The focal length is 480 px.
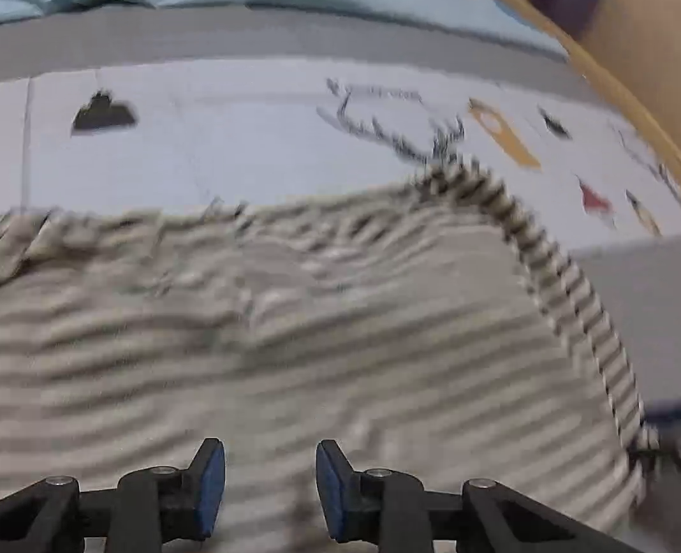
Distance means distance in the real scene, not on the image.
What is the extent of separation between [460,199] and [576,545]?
0.939 feet

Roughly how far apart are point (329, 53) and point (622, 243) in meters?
0.419

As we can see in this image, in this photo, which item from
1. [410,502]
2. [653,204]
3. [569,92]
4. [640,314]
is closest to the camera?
[410,502]

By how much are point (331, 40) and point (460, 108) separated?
0.182 meters

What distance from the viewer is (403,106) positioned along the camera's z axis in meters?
0.504

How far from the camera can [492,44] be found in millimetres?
781

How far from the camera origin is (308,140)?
0.411 m

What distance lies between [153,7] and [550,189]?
52.8 centimetres

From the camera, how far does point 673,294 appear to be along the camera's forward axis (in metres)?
0.502

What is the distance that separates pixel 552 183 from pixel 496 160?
84 millimetres

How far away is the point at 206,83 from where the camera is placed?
1.391ft

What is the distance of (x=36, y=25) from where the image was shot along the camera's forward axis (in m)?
0.427

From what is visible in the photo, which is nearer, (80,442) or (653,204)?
(80,442)

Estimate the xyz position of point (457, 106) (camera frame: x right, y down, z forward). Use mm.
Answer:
(148, -211, 551)

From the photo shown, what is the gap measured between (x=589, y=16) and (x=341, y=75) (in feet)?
3.857

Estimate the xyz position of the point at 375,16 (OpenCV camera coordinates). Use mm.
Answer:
(65, -403, 657)

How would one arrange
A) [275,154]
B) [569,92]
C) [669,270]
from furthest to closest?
1. [569,92]
2. [669,270]
3. [275,154]

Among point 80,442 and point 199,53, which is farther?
point 199,53

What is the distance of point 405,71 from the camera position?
568 millimetres

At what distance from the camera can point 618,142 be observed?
734mm

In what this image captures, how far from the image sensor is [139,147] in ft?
1.131

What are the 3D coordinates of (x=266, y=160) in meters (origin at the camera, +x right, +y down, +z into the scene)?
(-0.058, -0.095, 0.377)

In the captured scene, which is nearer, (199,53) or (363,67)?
(199,53)
